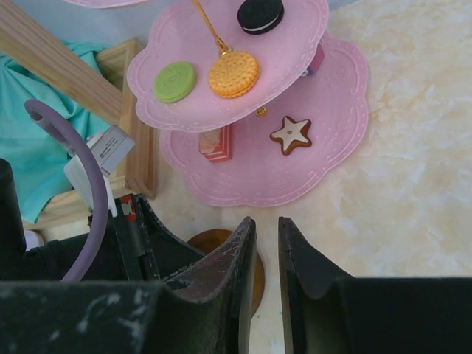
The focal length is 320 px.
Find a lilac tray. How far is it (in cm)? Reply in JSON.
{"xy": [262, 178], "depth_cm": 36.2}
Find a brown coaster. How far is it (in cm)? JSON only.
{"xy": [210, 239], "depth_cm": 35.2}
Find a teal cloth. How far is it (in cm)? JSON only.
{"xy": [10, 139], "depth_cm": 39.8}
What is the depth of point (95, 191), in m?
0.18
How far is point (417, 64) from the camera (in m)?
0.36
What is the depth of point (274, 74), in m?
0.28
